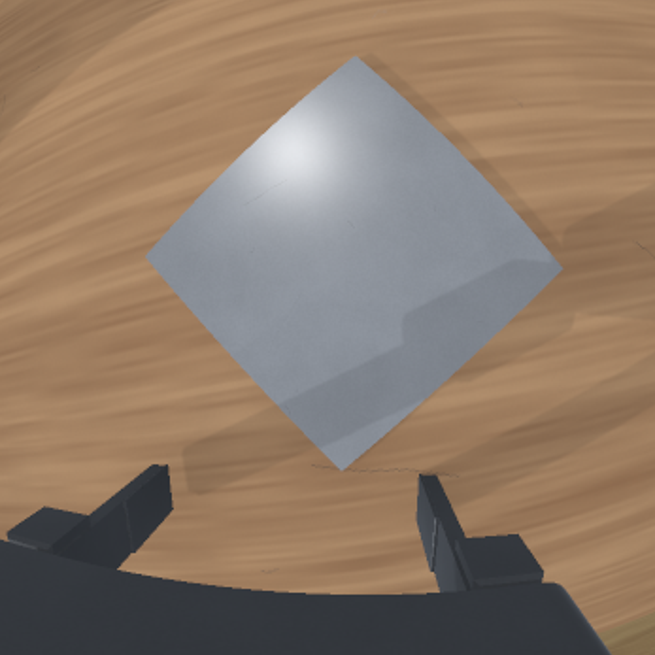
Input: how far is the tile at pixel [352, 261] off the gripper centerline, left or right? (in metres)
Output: 0.020 metres to the right
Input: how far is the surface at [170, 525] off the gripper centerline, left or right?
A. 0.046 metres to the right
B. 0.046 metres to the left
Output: B. 0.046 metres to the left
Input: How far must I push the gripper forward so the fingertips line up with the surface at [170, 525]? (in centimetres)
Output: 0.5 centimetres
